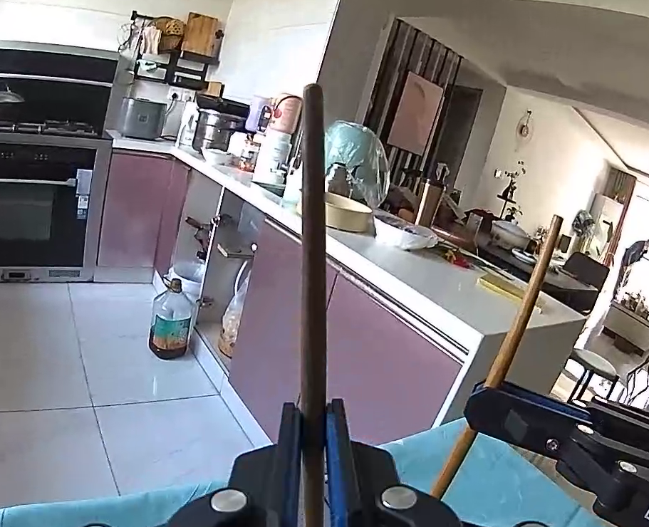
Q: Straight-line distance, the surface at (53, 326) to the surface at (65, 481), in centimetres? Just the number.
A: 90.0
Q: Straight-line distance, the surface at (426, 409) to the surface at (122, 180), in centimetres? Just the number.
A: 191.3
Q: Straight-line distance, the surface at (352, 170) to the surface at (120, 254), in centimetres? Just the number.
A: 138.5
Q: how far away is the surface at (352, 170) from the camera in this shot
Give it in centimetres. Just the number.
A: 169.4
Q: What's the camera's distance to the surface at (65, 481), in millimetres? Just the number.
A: 1019
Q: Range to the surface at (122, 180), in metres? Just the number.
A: 2.080
